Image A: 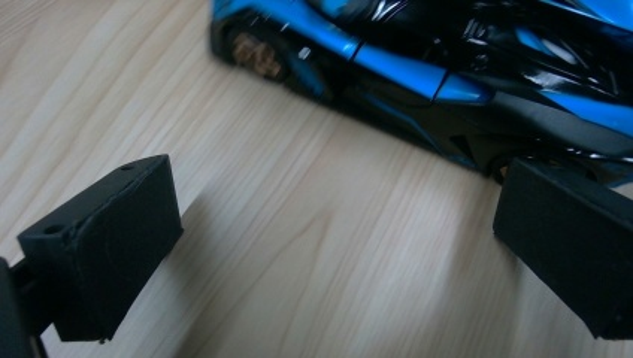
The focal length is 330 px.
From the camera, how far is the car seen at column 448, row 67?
roughly 8.5cm
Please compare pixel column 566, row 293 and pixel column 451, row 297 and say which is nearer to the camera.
pixel column 566, row 293
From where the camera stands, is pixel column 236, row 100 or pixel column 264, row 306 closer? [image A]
pixel column 264, row 306
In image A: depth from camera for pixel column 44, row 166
roughly 9.9cm
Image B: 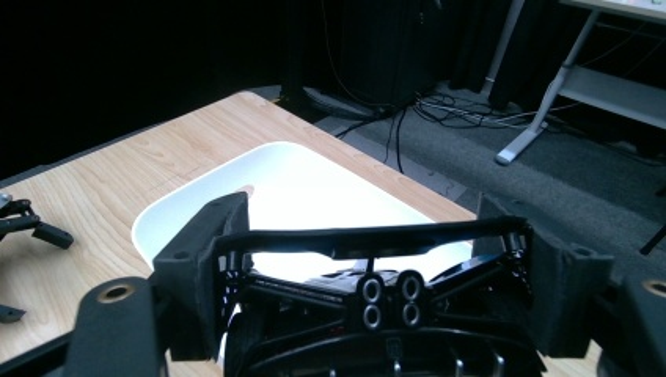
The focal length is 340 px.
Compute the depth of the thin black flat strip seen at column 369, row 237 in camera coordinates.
roughly 7.5cm
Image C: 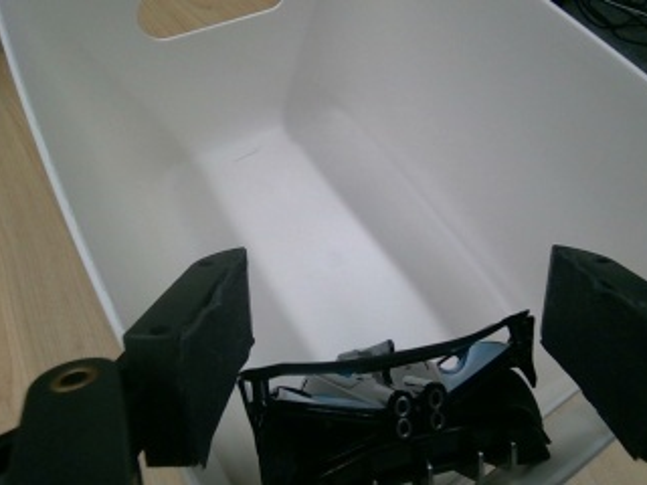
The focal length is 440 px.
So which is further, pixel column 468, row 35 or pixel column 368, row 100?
pixel column 368, row 100
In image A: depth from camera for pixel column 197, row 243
roughly 9.2cm
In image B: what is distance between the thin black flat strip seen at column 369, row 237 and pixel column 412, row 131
roughly 175.9cm
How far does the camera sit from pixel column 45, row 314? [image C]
roughly 25.9cm
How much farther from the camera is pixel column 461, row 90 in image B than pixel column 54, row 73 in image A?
196.9cm
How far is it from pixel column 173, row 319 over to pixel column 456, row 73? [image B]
roughly 224.8cm
